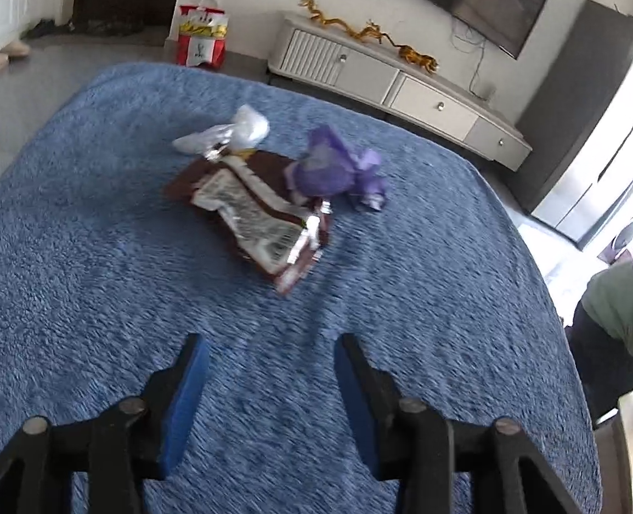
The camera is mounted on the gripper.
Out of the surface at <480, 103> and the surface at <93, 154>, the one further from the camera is the surface at <480, 103>.
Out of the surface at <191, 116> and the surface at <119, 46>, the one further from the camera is the surface at <119, 46>.
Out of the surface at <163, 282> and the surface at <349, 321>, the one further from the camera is the surface at <349, 321>.
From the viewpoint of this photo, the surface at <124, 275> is 7.0 in away.
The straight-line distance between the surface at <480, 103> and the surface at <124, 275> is 85.6 in.
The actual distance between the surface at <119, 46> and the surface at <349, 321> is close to 81.7 in.
